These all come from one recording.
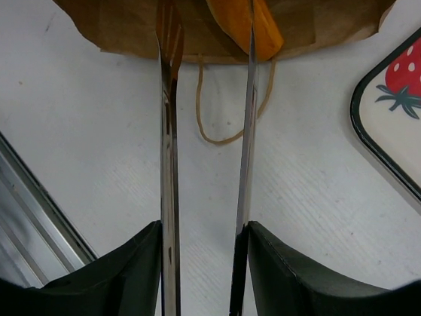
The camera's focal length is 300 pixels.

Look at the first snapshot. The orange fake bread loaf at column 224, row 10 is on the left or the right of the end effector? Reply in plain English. Right for the orange fake bread loaf at column 224, row 10.
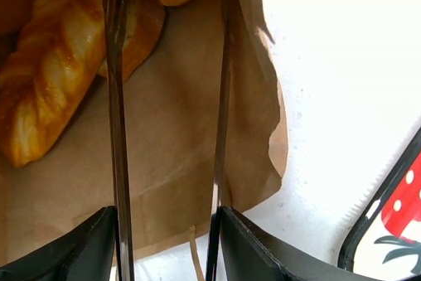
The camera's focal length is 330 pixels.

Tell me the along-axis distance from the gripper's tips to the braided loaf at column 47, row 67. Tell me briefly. 95 mm from the fingertips.
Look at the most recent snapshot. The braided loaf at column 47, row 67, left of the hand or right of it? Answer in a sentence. I'm going with left.
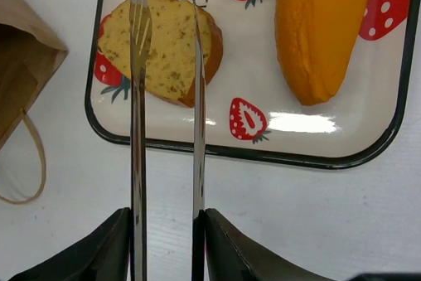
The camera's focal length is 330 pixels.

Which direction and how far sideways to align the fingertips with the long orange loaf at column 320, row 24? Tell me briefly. 99 mm to the right.
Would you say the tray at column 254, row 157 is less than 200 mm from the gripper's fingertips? yes
